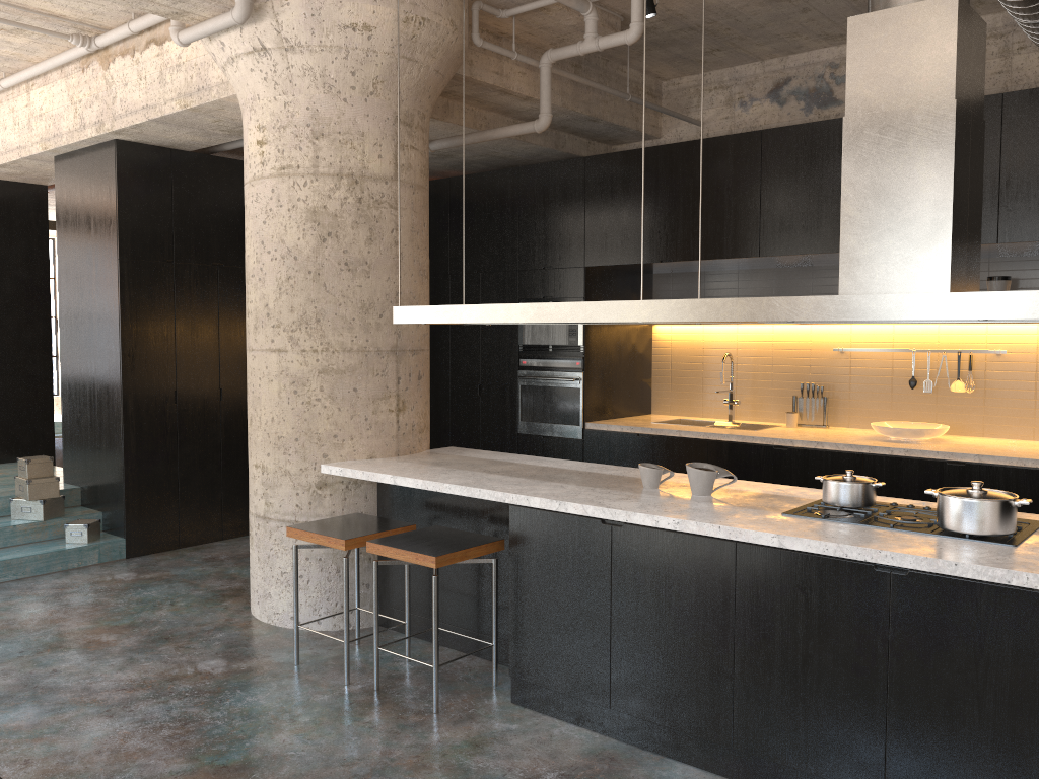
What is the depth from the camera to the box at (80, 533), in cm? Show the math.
Edge pixels: (65, 531), (101, 531)
Real size parallel to the image plane ~ 26.0 cm
Apparent size = 101 - 65 = 36 px
Focal length ~ 900 px
Distance from the camera = focal length * real size / apparent size = 900 * 26.0 / 36 = 650.0 cm
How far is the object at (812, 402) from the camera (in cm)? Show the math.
Edge pixels: (810, 383), (810, 426)
Real size parallel to the image plane ~ 33.0 cm
Apparent size = 426 - 383 = 43 px
Distance from the camera = focal length * real size / apparent size = 900 * 33.0 / 43 = 690.7 cm
